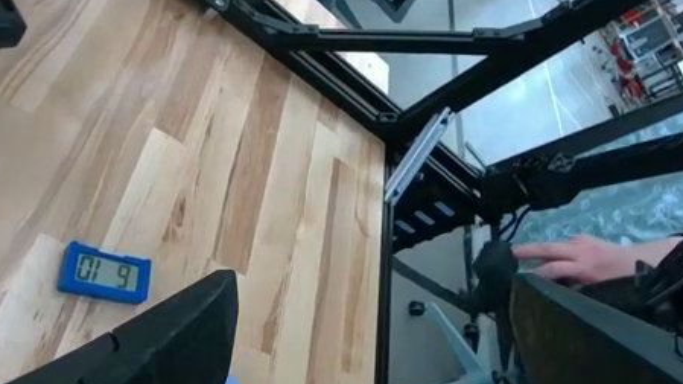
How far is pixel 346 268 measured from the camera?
0.57 metres

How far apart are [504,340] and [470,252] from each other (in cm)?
52.4

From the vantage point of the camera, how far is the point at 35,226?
35.3 cm

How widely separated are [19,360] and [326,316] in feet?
0.94

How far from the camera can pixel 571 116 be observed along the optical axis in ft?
14.73

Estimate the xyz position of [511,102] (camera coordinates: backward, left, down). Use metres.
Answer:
(-3.622, -1.228, -0.638)

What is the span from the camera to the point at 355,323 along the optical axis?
21.41 inches

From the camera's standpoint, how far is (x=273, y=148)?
0.57m

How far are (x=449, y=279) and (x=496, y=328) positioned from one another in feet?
0.98

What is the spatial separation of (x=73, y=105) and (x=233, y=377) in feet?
0.88

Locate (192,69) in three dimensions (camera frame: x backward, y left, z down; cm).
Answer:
(-53.0, 16.0, -13.1)

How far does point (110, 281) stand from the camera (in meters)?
0.36

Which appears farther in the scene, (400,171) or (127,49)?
(400,171)

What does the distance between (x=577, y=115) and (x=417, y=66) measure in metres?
2.54

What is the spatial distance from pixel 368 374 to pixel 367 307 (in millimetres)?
77

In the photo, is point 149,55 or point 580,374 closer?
point 580,374

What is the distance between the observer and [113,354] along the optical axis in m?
0.07

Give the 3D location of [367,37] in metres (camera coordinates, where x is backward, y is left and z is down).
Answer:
(-0.615, -0.031, -0.188)

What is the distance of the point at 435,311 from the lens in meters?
2.01

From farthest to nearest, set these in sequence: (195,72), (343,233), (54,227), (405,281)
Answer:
(405,281), (343,233), (195,72), (54,227)

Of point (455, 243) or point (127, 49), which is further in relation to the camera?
point (455, 243)

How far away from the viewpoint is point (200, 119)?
0.51 meters

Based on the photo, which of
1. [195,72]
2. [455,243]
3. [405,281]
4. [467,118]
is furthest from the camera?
[467,118]
